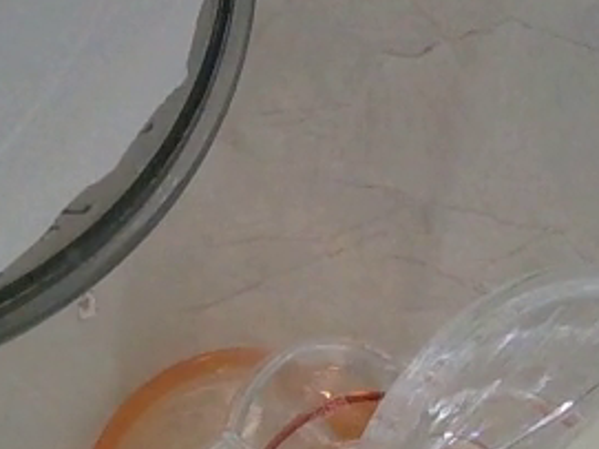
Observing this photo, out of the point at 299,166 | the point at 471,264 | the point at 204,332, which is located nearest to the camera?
the point at 204,332

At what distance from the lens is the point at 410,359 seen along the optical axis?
305mm

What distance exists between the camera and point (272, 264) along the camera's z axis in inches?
11.35

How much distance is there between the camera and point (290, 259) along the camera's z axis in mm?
292

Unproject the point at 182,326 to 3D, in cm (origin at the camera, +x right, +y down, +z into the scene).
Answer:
(-3.7, 3.2, 27.1)

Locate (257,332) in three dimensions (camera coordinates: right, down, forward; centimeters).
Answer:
(-1.4, 3.5, 28.1)

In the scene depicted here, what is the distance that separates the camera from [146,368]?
0.862 feet

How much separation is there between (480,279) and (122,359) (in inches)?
5.49

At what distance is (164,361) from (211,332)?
1.8 cm

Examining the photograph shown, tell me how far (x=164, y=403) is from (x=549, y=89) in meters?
0.203

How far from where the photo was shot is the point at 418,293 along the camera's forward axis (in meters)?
0.312

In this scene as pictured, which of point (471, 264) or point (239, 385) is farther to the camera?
point (471, 264)

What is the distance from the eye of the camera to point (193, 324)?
272 mm

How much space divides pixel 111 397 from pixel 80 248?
0.177 metres

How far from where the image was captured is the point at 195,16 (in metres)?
0.080

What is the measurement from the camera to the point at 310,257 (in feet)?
0.969

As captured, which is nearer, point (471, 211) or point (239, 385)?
point (239, 385)

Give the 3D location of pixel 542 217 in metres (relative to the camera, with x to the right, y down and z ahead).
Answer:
(0.096, -0.002, 0.344)

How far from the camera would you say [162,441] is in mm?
259

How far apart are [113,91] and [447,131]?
0.264m

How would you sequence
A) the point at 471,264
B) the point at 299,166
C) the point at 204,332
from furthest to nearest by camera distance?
the point at 471,264
the point at 299,166
the point at 204,332

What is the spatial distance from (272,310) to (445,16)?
0.136 meters
